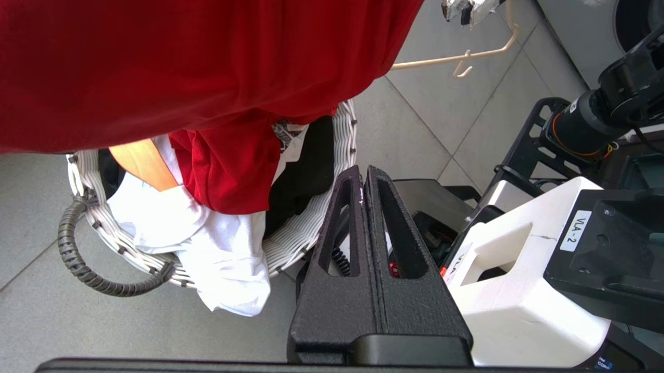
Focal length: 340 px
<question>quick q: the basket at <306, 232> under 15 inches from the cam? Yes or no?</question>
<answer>No.</answer>
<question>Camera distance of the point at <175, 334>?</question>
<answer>27.3 inches.</answer>
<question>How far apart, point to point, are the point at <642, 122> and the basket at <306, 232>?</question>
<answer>19.8 inches.</answer>
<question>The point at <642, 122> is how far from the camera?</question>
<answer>18.6 inches.</answer>
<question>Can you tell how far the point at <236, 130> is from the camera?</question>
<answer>13.3 inches.</answer>
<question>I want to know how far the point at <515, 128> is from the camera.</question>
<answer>49.6 inches.</answer>
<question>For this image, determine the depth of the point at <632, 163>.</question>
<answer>21.5 inches.</answer>
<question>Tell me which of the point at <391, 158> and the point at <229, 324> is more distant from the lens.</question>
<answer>The point at <391, 158>.</answer>
